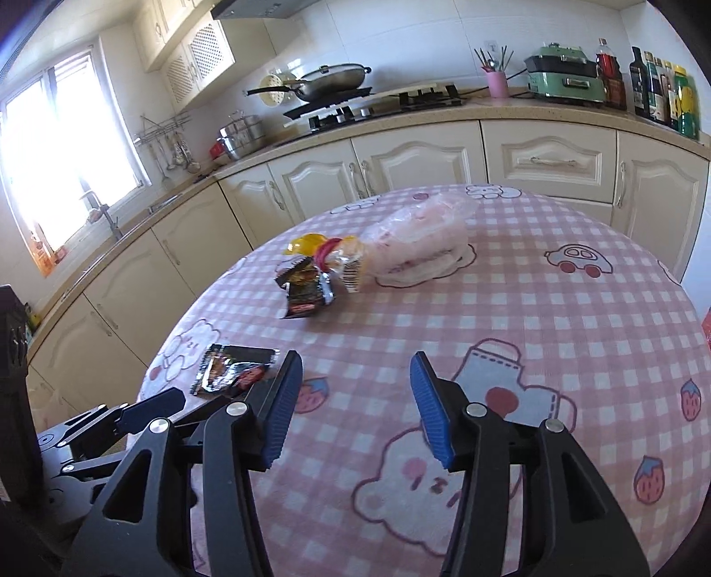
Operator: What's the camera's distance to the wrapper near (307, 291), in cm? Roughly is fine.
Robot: The wrapper near (307, 291) sits about 25 cm away.
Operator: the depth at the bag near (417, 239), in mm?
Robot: Around 219 mm.
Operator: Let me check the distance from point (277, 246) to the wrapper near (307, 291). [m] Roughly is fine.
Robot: About 0.16 m apart.
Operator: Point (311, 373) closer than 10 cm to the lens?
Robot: no
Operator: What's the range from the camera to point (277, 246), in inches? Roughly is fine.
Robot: Somewhere near 15 in.
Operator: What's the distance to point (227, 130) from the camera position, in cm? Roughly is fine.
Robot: Around 130 cm.
